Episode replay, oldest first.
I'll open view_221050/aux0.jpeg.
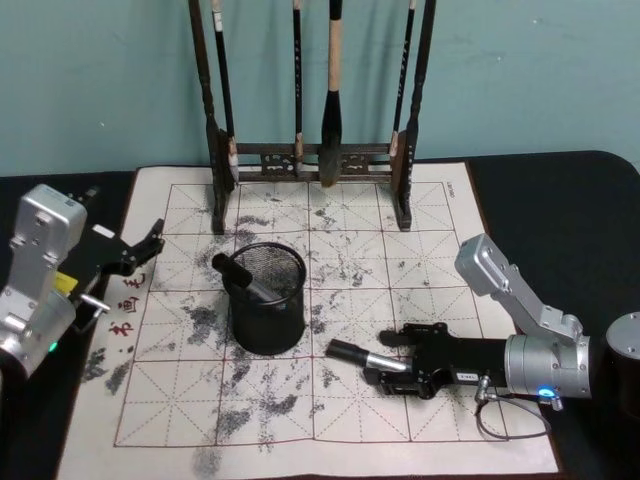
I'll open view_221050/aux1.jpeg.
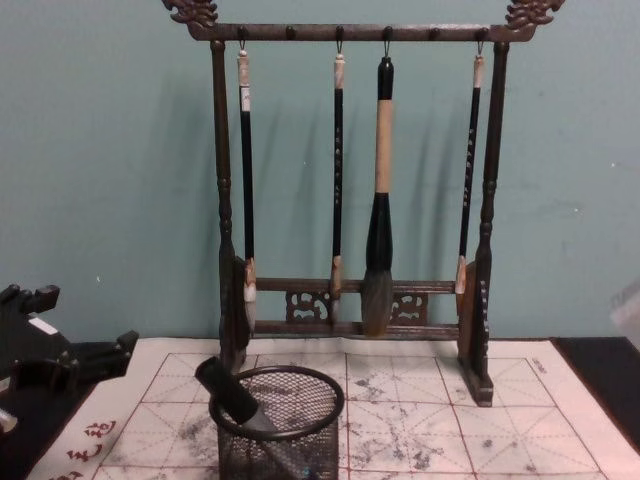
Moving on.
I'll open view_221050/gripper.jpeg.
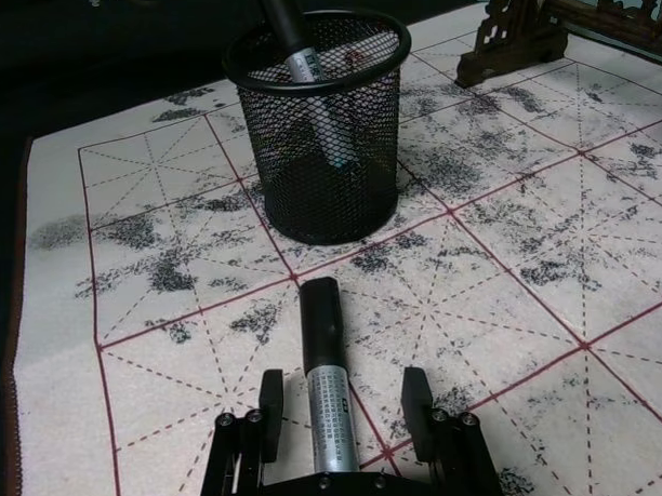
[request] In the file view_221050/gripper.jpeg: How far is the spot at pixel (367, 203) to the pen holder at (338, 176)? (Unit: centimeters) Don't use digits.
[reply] Three centimetres.
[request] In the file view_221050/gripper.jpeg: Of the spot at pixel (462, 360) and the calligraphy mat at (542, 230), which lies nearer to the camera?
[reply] The spot at pixel (462, 360).
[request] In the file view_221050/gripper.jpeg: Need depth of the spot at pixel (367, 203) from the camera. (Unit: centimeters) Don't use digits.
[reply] Twenty-three centimetres.
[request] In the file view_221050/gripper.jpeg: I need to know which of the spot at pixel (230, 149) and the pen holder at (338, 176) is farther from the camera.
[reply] The spot at pixel (230, 149).
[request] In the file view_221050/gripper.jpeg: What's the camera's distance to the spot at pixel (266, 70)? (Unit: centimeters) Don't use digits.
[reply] Twenty-three centimetres.
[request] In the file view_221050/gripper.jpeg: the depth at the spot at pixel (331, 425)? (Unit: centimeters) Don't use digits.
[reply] Sixteen centimetres.
